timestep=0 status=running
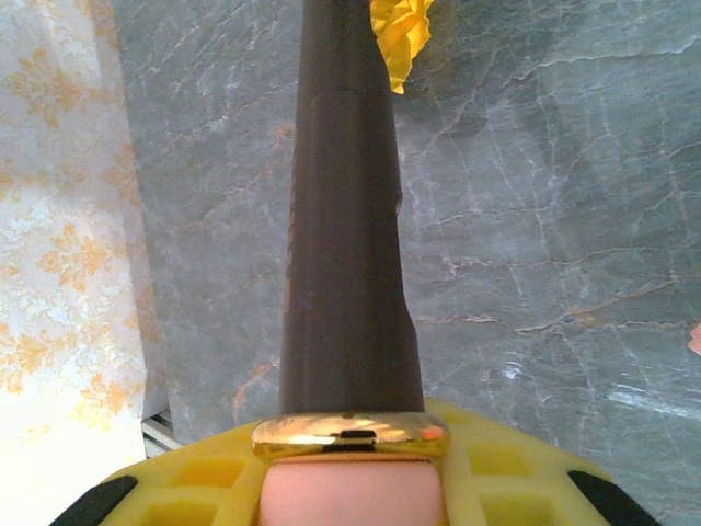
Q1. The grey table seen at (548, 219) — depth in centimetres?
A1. 17.5

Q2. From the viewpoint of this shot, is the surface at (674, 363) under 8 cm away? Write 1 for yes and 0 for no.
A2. 0

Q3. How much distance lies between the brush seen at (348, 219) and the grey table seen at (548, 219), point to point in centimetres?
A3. 13.1

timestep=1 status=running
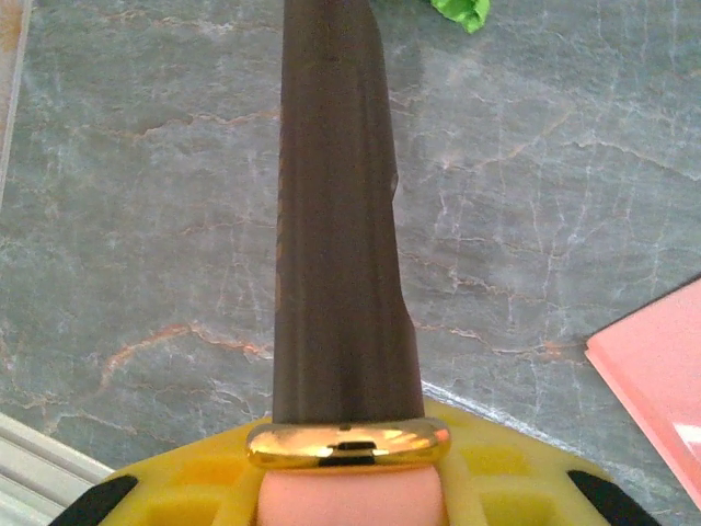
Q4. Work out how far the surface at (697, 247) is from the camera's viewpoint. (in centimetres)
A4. 19.2

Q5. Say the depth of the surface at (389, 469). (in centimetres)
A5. 5.4

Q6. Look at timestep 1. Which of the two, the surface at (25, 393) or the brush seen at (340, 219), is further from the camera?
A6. surface at (25, 393)

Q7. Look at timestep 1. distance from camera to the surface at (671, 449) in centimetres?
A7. 20.7

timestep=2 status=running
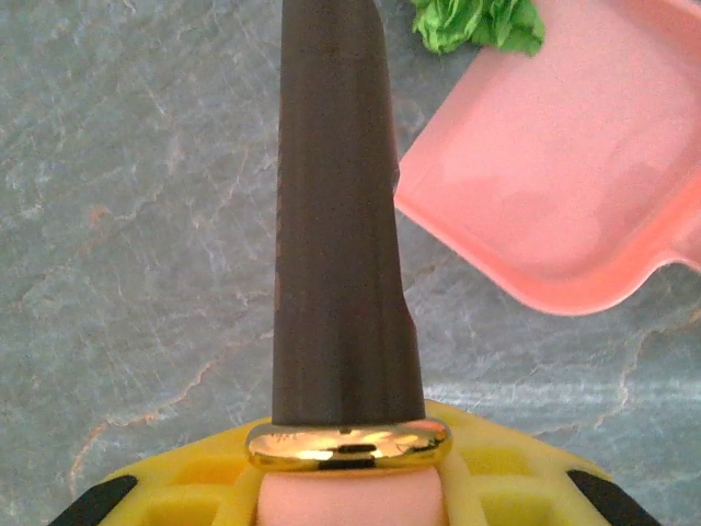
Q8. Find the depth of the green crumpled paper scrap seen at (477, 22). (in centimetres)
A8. 21.3

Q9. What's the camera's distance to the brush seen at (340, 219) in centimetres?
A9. 6.6

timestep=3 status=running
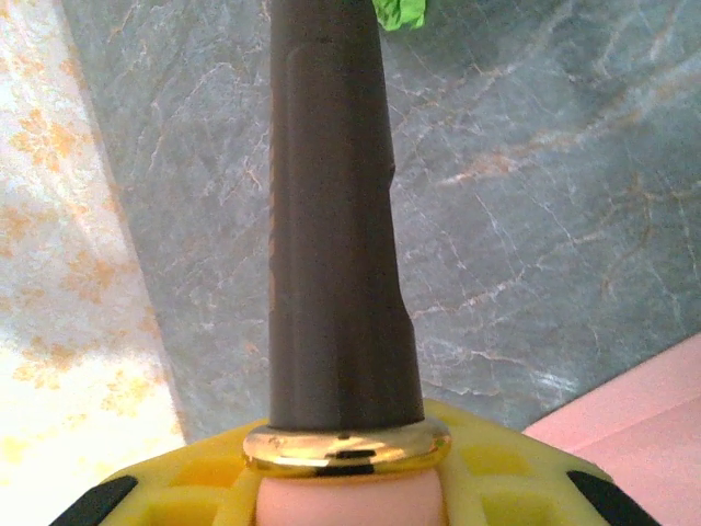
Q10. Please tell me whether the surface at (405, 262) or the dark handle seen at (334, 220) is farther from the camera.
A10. surface at (405, 262)

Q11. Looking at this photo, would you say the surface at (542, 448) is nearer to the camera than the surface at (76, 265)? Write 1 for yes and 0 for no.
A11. 1

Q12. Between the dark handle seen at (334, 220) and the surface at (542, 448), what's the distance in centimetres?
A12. 4.9

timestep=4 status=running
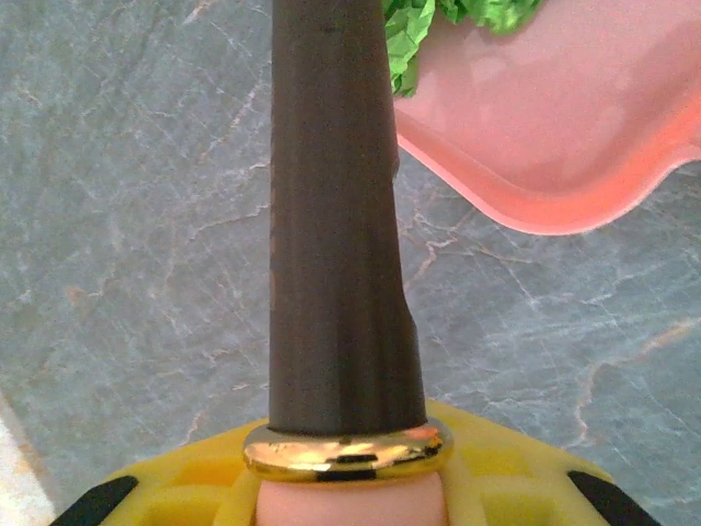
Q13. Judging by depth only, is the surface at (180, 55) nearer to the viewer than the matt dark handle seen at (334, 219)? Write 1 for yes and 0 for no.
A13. 0

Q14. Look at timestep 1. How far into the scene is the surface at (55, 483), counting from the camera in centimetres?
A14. 29.7

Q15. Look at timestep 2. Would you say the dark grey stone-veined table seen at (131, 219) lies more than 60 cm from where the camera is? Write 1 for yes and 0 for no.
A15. 0

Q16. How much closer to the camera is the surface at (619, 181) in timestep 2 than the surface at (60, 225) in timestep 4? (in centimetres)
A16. 8.8

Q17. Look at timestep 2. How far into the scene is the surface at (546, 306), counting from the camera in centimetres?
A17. 20.8

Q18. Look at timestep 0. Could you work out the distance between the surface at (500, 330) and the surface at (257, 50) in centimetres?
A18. 20.3

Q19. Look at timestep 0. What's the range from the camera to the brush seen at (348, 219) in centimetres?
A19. 7.3

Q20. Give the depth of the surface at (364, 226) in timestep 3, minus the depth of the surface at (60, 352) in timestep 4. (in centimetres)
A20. -28.5

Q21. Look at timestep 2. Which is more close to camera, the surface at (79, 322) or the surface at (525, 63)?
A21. surface at (525, 63)

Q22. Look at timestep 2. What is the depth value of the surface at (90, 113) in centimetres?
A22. 28.9

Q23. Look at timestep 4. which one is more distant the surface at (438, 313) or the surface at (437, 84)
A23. surface at (438, 313)

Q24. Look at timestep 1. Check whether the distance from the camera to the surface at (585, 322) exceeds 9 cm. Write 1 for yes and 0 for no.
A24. 1

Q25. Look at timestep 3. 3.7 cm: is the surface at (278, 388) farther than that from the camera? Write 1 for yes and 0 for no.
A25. 1

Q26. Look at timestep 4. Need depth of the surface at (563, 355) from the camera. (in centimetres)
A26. 20.3

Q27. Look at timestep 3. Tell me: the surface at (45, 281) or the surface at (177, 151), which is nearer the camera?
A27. surface at (177, 151)

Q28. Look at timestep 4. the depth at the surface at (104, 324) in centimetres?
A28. 32.0

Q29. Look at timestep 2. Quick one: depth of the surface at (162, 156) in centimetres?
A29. 27.9

